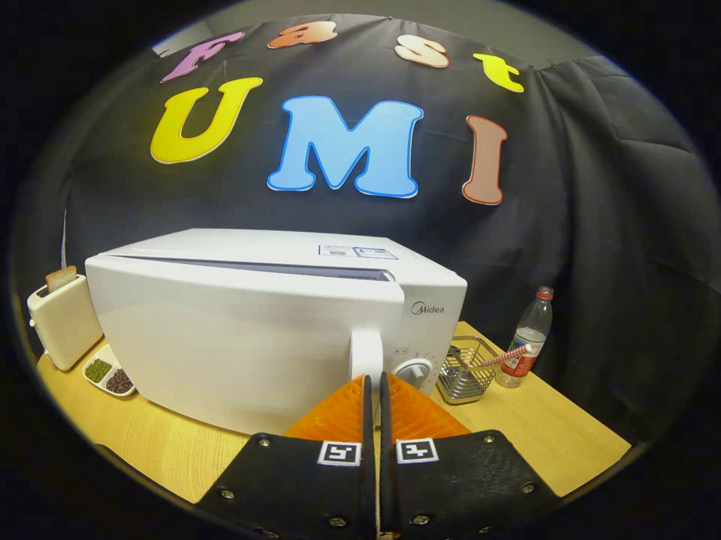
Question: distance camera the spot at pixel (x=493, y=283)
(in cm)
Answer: 60 centimeters.

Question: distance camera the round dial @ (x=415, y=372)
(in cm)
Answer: 21 centimeters.

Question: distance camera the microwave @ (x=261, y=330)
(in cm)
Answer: 15 centimeters.

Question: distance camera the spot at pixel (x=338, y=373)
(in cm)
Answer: 16 centimeters.

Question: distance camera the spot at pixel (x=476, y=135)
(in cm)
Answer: 51 centimeters.

